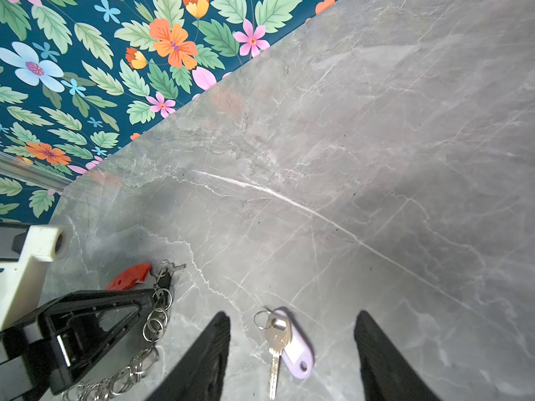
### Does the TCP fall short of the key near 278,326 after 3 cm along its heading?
Yes

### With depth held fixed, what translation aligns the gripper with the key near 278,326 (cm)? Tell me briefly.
About 0.8 cm left and 8.7 cm down.

